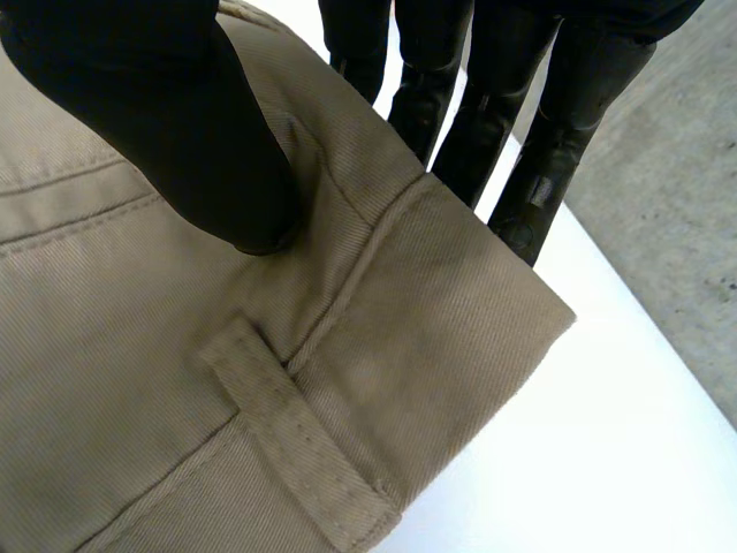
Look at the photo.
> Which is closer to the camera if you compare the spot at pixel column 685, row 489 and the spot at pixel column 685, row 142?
spot at pixel column 685, row 489
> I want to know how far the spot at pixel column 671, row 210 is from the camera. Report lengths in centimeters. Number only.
46.6
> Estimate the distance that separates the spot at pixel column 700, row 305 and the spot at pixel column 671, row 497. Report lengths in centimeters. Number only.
24.4
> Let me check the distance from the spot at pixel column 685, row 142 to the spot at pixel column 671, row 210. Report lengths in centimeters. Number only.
6.8
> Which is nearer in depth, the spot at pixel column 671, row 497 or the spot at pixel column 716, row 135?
spot at pixel column 671, row 497
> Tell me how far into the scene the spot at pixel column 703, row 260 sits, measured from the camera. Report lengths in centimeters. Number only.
45.1
